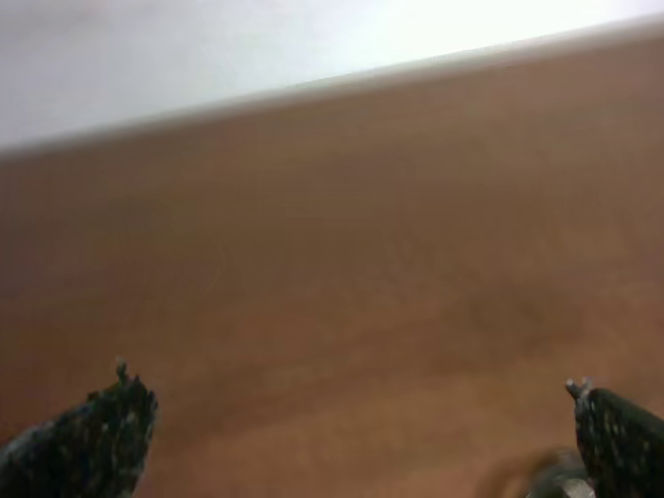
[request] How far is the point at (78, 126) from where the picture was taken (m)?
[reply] 0.581 m.
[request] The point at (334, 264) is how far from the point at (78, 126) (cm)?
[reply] 41.4 cm.
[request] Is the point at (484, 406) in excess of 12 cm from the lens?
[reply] Yes.
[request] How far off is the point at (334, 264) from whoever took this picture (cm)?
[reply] 36.6 cm.
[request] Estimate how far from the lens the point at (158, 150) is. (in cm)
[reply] 53.4 cm.
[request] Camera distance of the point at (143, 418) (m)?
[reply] 0.095 m.
